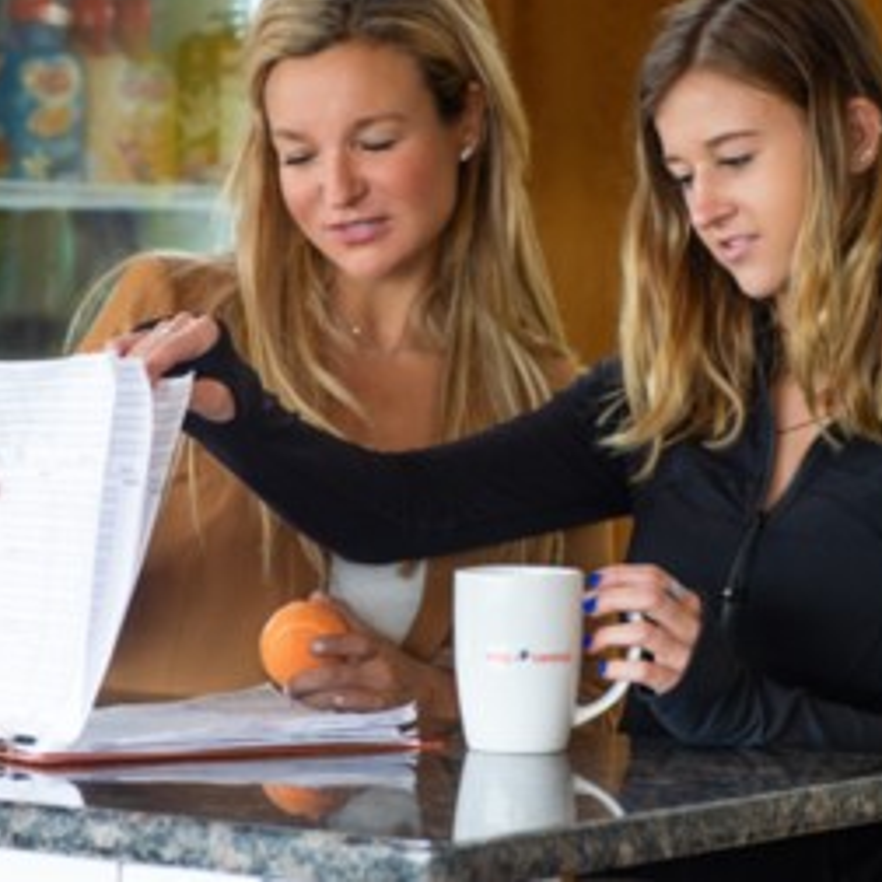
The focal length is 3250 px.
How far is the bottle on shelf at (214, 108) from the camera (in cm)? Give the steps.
Edge pixels: (211, 16), (208, 184)
True span: about 23.6 cm
Span in the image = sqrt((211 - 208)^2 + (184 - 16)^2) = 168 px
Depth = focal length * true span / span in the image = 3250 * 23.6 / 168 = 456.5 cm
